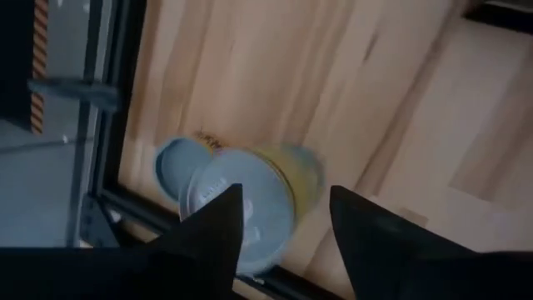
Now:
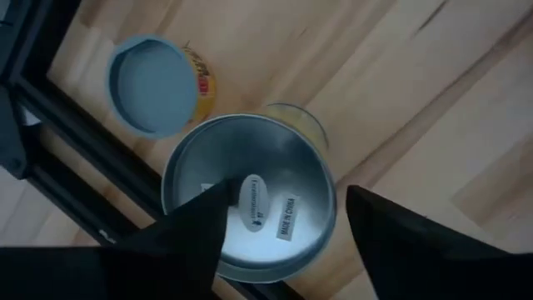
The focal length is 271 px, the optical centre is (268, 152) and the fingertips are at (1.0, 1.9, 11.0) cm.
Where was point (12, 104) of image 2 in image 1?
[102, 210]
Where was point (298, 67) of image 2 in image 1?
[285, 116]
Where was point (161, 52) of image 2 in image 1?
[185, 145]
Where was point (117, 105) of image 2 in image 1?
[164, 187]
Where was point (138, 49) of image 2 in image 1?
[170, 147]
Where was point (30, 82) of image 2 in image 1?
[109, 191]
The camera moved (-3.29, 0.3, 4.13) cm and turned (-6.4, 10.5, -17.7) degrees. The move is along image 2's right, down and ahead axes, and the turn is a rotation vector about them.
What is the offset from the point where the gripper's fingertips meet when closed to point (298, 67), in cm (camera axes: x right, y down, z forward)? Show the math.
Match in image 1: (285, 116)
Lens distortion: small
Corrected for the turn = (285, 116) rotated by (6.4, -10.5, 17.7) degrees = (251, 84)
Disparity in x = 251 - 298 = -47 px
Pixels from centre = 251 - 268 = -17 px
Depth = (focal length * move right - pixels from centre * move ahead) / disparity = (271 * (-3.29) - (-17) * 4.13) / (-47) = (-891.59 - (-70.21)) / (-47) = -821.38 / (-47) = 17.5 cm
Right of the camera = (x - centre x) * depth / focal length = (298 - 268) * 17.5 / 271 = 1.9 cm
Down from the camera = (y - centre y) * depth / focal length = (67 - 152) * 17.5 / 271 = -5.5 cm
From the fingertips = (right, down, depth) - fingertips = (1.9, -5.5, 17.5) - (1.0, 1.9, 11.0) = (0.9, -7.4, 6.5) cm
Would closing now pinch that exact spot? no
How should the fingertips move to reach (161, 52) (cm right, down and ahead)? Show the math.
Match in image 1: (185, 145)
Lens distortion: small
Corrected for the turn = (185, 145) rotated by (6.4, -10.5, 17.7) degrees = (138, 78)
Disparity in y = 78 - 52 = 26 px
Pixels from centre = 78 - 152 = -74 px
Depth = (focal length * move down - pixels from centre * move ahead) / disparity = (271 * 0.3 - (-74) * 4.13) / 26 = (81.3 - (-305.62)) / 26 = 386.92 / 26 = 14.9 cm
Right of the camera: about -6.0 cm
Down from the camera: about -5.6 cm
From the fingertips = (right, down, depth) - fingertips = (-6.0, -5.6, 14.9) - (1.0, 1.9, 11.0) = (-7.0, -7.5, 3.9) cm
Would closing now pinch that exact spot? no
